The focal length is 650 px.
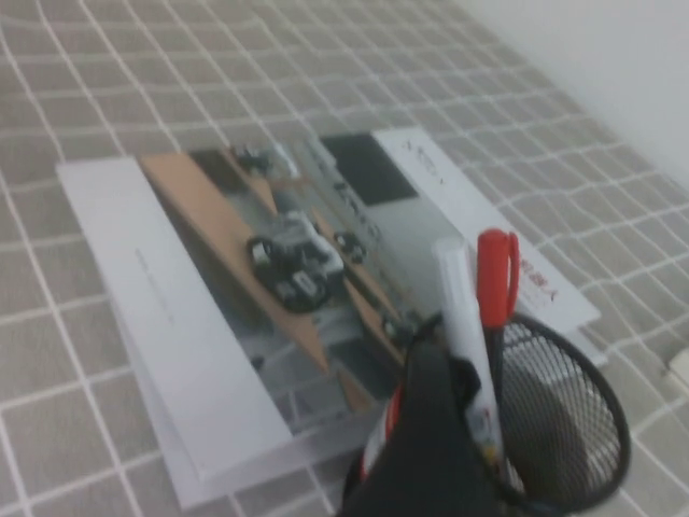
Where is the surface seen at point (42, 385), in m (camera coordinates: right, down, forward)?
(-0.138, 0.056, 0.309)

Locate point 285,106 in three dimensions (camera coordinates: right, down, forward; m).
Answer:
(-0.042, -0.135, 0.549)

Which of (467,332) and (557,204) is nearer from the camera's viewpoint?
(467,332)

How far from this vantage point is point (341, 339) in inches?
13.93

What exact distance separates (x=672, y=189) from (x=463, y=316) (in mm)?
485

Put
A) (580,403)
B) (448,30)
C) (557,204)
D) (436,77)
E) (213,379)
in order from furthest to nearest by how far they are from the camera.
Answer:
(448,30) → (436,77) → (557,204) → (213,379) → (580,403)

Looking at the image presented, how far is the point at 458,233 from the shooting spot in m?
0.454

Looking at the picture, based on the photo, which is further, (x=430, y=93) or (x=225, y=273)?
(x=430, y=93)

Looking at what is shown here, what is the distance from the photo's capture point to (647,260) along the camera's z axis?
533mm

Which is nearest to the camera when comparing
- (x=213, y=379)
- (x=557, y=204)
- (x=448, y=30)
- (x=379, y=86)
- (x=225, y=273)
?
(x=213, y=379)

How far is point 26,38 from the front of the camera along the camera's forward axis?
51.3 centimetres

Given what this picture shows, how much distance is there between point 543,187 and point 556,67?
24.9 cm

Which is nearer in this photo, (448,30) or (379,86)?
(379,86)

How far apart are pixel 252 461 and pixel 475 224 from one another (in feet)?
0.826

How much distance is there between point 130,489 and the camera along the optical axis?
285 mm

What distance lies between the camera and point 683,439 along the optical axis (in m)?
0.408

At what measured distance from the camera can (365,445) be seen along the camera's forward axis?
331 mm

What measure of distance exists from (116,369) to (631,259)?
0.405 meters

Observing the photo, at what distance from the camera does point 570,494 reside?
10.19 inches

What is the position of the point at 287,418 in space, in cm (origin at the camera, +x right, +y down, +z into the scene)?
(-2.3, 7.3, 31.0)

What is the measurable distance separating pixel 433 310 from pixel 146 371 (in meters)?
0.170

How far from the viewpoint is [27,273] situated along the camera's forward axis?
0.353m

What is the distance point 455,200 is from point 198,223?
0.197 meters
